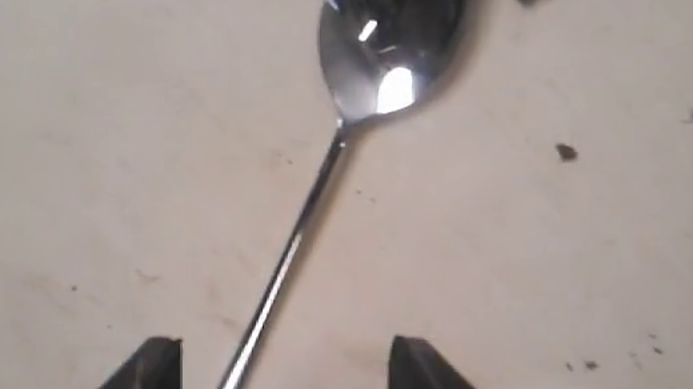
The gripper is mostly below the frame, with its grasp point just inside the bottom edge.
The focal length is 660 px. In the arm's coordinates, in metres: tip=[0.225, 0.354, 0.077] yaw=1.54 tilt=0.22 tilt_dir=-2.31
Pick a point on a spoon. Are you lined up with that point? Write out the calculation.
Spoon: pixel (305, 211)
Spot straight below the gripper: (329, 255)
Offset right in the picture ≈ -0.008 m
Offset up in the picture ≈ 0.014 m
Picture right, in the arm's axes = (cos(yaw), sin(yaw)) = (cos(1.54), sin(1.54)) = (0.031, 1.000)
Picture up, in the arm's axes = (-sin(yaw), cos(yaw)) = (-1.000, 0.031)
Move = offset right · picture right + offset up · picture up = -0.008 · (0.031, 1.000) + 0.014 · (-1.000, 0.031) = (-0.014, -0.008) m
Target = tip + move = (0.225, 0.354) + (-0.014, -0.008) = (0.211, 0.346) m
Distance to move = √((-0.014)² + (-0.008)²) = 0.016 m
Lined up (within 0.02 m)? 0.016 < 0.02, so yes
